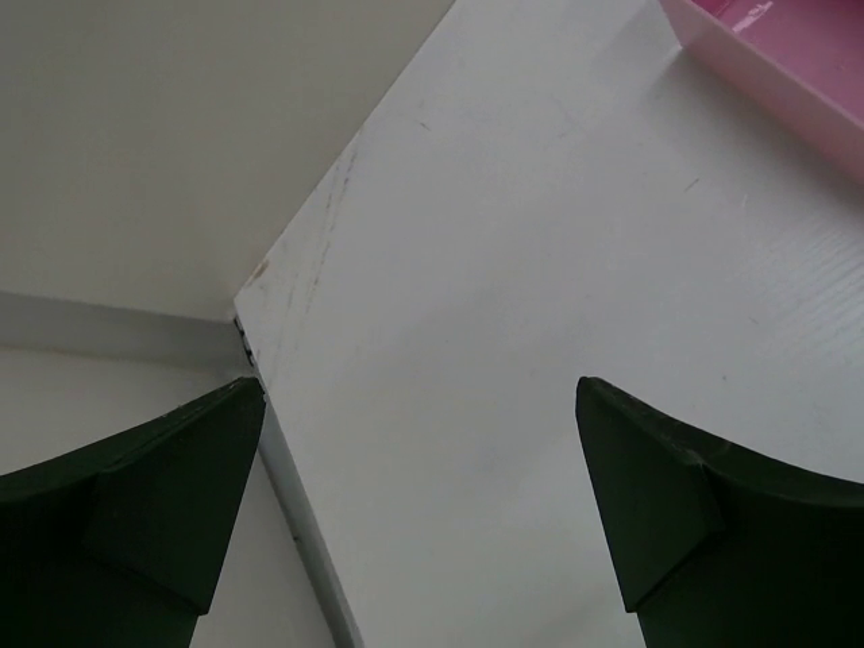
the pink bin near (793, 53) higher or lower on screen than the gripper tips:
higher
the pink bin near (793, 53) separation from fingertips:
29.4 centimeters
